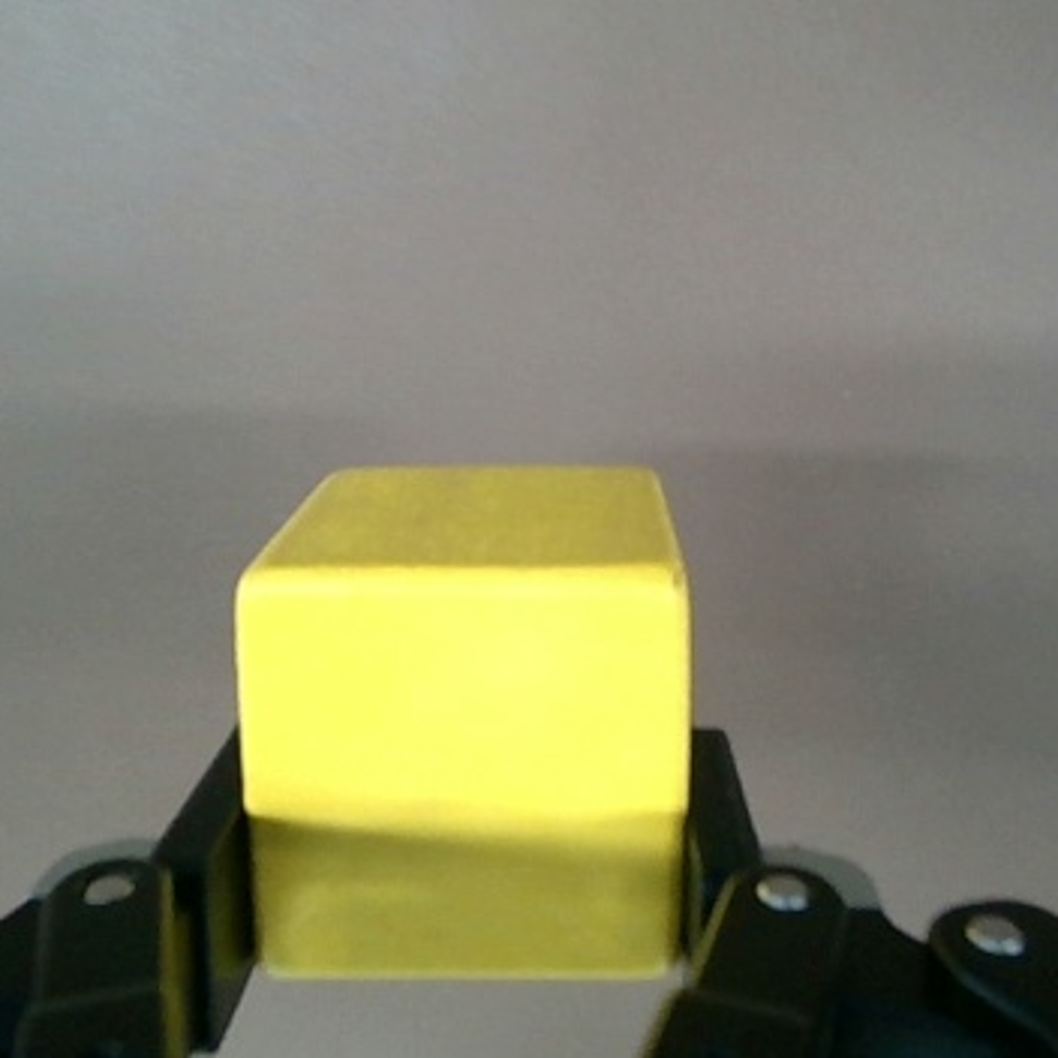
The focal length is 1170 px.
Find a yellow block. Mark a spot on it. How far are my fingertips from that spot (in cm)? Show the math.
Where the fingertips would meet: pixel (487, 792), depth: about 16.4 cm
Yellow block: pixel (458, 635), depth: about 12.8 cm
Forward = object depth - fingertip depth = 12.8 - 16.4 = -3.6 cm
Right of the fingertips: about -0.1 cm
Down from the fingertips: about -3.0 cm
Distance = sqrt(forward^2 + right^2 + down^2) = sqrt((-3.6)^2 + (-0.1)^2 + (-3.0)^2) = 4.7 cm
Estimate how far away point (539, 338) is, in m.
0.302
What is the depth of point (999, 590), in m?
0.302
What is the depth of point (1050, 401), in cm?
29.3
